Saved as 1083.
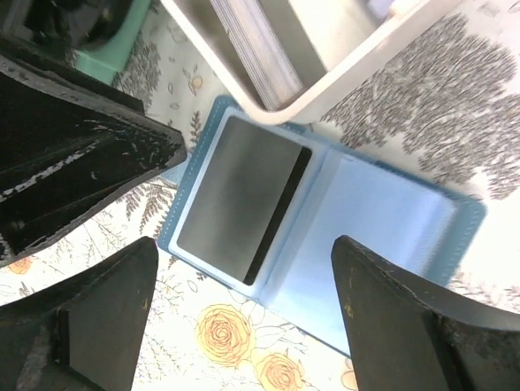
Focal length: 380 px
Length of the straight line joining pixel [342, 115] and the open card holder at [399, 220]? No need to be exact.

Approx. 65 millimeters.

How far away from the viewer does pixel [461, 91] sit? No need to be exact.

Approx. 199 millimeters.

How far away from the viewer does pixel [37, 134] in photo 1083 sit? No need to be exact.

Approx. 127 millimeters.

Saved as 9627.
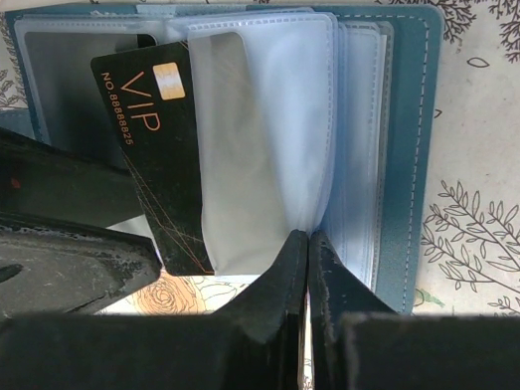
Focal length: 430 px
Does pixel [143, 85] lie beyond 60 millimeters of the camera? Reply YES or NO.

YES.

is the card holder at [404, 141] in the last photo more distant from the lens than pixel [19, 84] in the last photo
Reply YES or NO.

NO.

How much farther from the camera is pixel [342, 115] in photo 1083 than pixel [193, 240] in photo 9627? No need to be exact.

53 millimeters.

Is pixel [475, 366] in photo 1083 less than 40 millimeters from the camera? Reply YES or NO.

NO.

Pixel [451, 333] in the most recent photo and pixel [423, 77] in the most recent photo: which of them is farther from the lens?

Pixel [423, 77] in the most recent photo.

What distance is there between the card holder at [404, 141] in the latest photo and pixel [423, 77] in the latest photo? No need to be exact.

Approx. 19 millimeters.

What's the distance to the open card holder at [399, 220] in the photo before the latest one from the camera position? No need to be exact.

Approx. 198 millimeters.

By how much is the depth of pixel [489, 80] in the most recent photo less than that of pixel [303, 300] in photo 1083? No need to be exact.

99 millimeters.

